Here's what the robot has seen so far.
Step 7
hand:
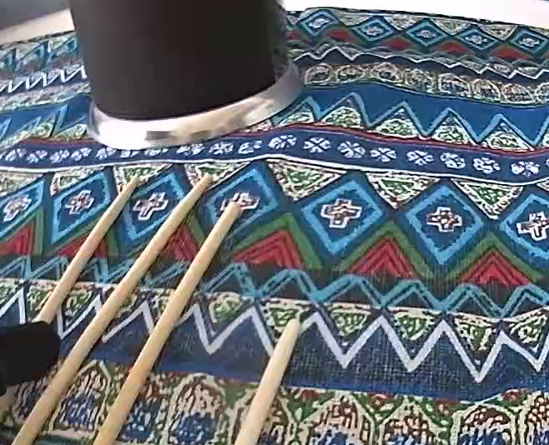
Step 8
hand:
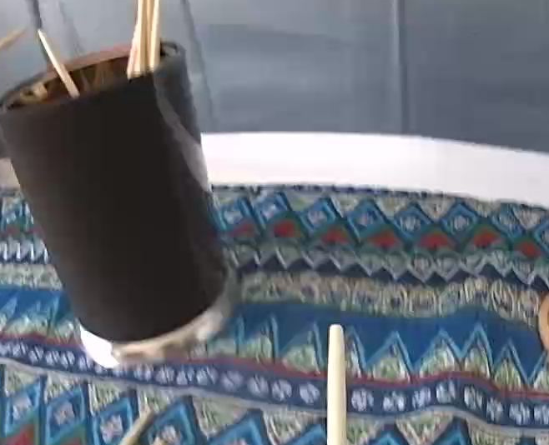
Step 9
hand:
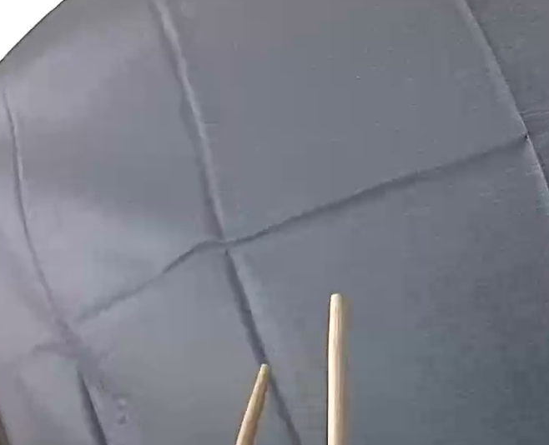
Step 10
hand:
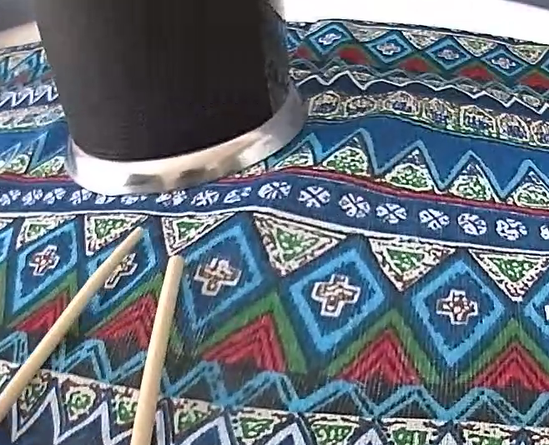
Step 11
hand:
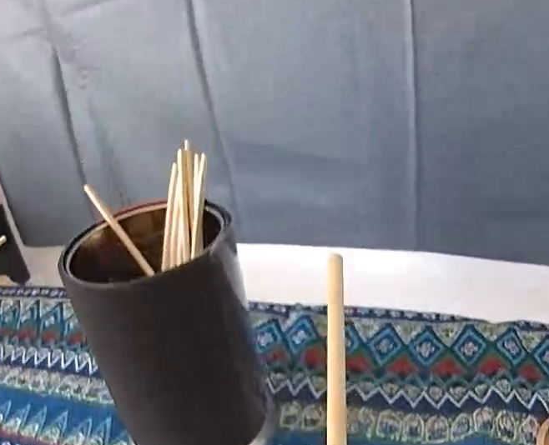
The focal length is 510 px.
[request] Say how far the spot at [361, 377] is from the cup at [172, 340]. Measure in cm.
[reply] roughly 18.0 cm
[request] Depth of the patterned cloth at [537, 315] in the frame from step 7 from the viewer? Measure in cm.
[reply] roughly 13.6 cm
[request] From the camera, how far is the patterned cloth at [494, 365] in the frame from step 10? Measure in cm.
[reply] roughly 12.7 cm
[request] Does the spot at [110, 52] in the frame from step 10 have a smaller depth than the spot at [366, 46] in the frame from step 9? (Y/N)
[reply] Y
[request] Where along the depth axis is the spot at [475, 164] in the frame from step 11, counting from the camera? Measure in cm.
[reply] roughly 46.0 cm
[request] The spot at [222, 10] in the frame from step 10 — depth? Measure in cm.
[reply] roughly 17.9 cm
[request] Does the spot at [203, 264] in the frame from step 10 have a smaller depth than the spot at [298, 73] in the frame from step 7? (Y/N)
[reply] Y
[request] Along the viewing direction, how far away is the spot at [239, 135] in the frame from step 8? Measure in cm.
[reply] roughly 55.4 cm
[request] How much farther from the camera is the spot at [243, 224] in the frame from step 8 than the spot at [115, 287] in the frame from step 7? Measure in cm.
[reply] 23.6 cm
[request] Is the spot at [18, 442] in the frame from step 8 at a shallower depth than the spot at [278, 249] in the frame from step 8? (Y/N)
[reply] Y
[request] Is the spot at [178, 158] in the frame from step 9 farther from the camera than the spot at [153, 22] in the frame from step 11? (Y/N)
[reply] N
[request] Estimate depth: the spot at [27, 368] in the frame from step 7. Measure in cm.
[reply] roughly 13.1 cm
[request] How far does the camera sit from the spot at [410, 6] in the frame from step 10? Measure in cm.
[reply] roughly 40.7 cm
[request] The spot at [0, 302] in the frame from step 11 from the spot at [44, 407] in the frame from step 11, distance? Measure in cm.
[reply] roughly 22.9 cm
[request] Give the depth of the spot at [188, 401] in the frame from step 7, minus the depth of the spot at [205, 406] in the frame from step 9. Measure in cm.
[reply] -23.1 cm
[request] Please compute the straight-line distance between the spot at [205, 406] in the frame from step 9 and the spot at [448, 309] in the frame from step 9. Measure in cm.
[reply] roughly 19.1 cm
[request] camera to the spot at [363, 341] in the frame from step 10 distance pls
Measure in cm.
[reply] roughly 13.9 cm
